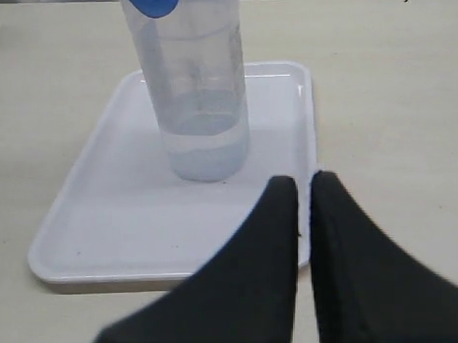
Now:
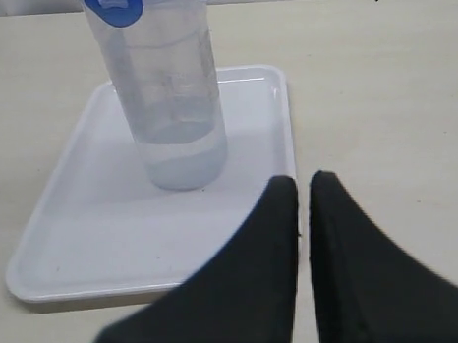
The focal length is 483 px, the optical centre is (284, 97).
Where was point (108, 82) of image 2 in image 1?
[137, 72]
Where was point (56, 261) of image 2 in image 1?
[79, 245]
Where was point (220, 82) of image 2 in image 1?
[247, 76]
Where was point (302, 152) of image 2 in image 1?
[324, 151]
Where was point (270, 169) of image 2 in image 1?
[292, 166]
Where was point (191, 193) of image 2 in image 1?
[212, 185]
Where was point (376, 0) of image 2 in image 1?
[406, 1]
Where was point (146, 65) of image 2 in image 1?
[177, 56]
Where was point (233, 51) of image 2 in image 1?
[259, 47]
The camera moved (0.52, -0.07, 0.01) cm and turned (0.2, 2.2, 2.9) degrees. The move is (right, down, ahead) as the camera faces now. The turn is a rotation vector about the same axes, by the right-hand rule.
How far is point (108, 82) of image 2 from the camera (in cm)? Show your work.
Same point in image 1: (137, 72)
Lens distortion: small
Corrected for the turn = (137, 72) rotated by (-0.2, -2.2, -2.9) degrees = (115, 81)
Parallax in x = 115 − 108 = 7 px, too small to triangulate
Depth by eye ≈ 52.0 cm
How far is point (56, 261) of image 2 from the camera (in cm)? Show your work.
Same point in image 1: (79, 245)
Lens distortion: small
Corrected for the turn = (79, 245) rotated by (-0.2, -2.2, -2.9) degrees = (65, 260)
Parallax in x = 65 − 56 = 9 px, too small to triangulate
Depth by eye ≈ 34.0 cm
